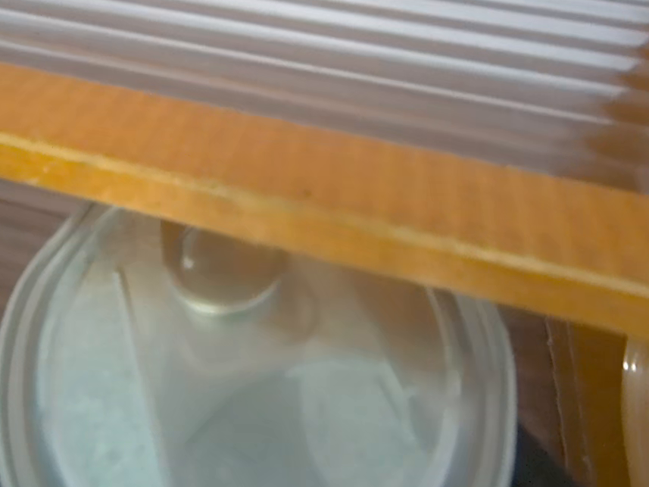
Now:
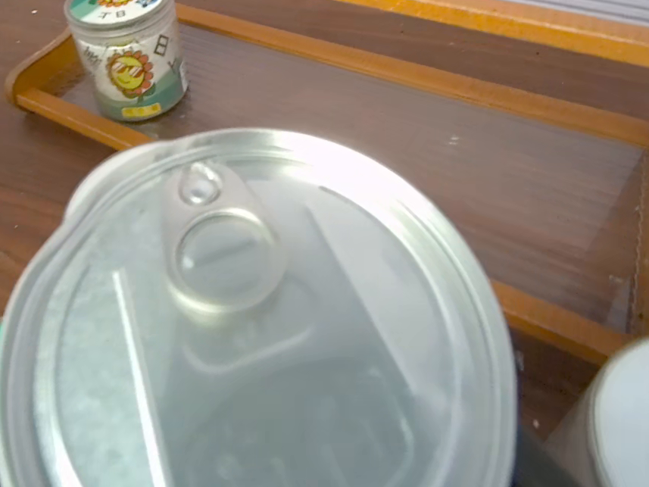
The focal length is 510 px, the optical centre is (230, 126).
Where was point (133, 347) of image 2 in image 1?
moved
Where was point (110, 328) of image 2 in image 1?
moved
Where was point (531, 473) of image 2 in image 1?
on the gripper
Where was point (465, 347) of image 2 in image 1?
moved
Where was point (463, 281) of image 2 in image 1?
moved
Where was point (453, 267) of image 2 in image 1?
moved
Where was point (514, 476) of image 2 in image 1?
on the gripper
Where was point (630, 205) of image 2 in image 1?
[527, 320]
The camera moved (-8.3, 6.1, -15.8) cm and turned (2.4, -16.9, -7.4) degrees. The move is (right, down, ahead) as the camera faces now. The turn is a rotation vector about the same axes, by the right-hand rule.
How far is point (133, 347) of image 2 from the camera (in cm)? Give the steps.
Same point in image 1: it moved, so can't triangulate
Estimated depth ≈ 8.1 cm
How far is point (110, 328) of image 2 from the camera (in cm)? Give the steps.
Same point in image 1: it moved, so can't triangulate
Estimated depth ≈ 8.3 cm
